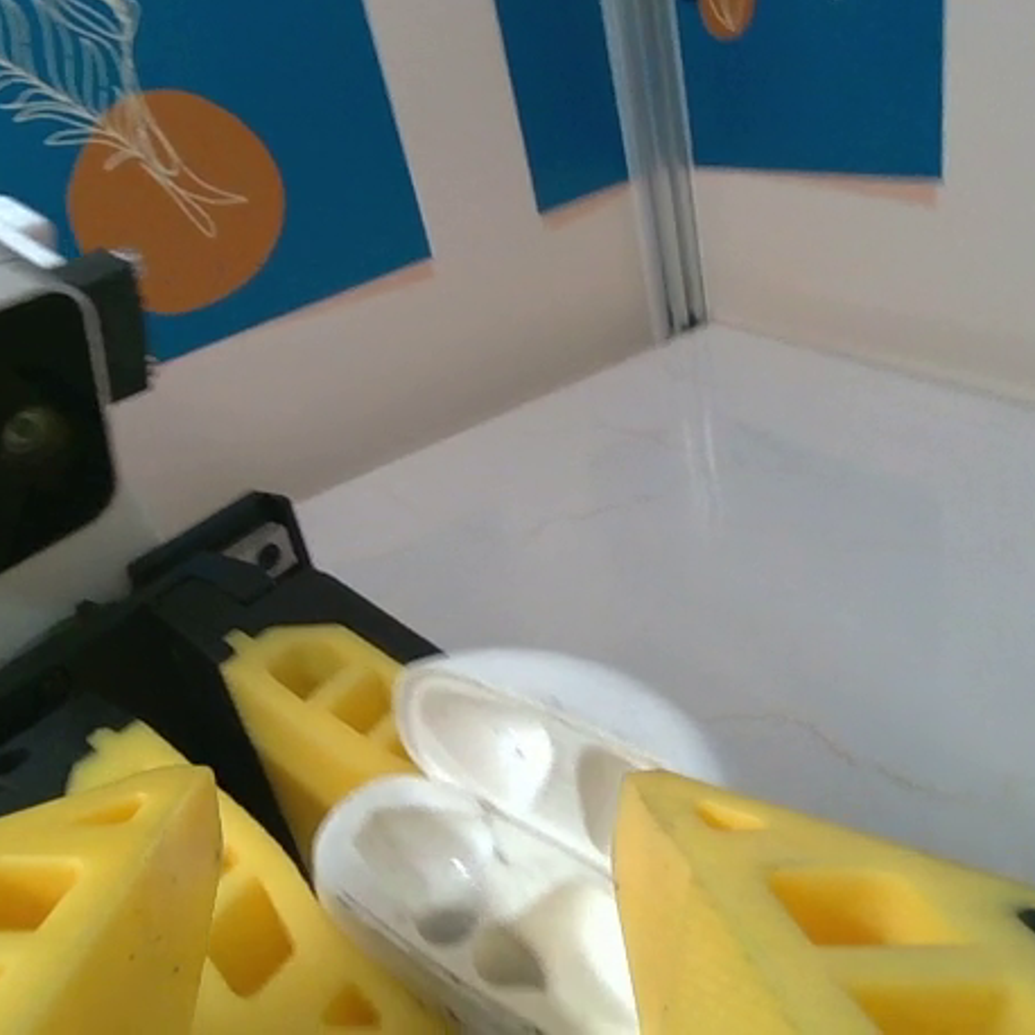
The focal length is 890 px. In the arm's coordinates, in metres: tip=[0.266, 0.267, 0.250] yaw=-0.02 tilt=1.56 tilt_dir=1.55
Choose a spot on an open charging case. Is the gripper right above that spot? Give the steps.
Open charging case: at (477, 844)
Where the gripper would land: (446, 890)
Offset right in the picture ≈ 0.005 m
Offset up in the picture ≈ 0.005 m
Picture right, in the arm's axes = (cos(yaw), sin(yaw)) = (cos(-0.02), sin(-0.02)) = (1.000, -0.020)
Picture up, in the arm's axes = (-sin(yaw), cos(yaw)) = (0.020, 1.000)
Move = offset right * picture right + offset up * picture up = 0.005 * (1.000, -0.020) + 0.005 * (0.020, 1.000) = (0.005, 0.005) m
Target = tip + move = (0.266, 0.267) + (0.005, 0.005) = (0.271, 0.272) m
Length of the move = sqrt(0.005^2 + 0.005^2) = 0.007 m
Lined up (within 0.02 m)? 0.007 < 0.02, so yes
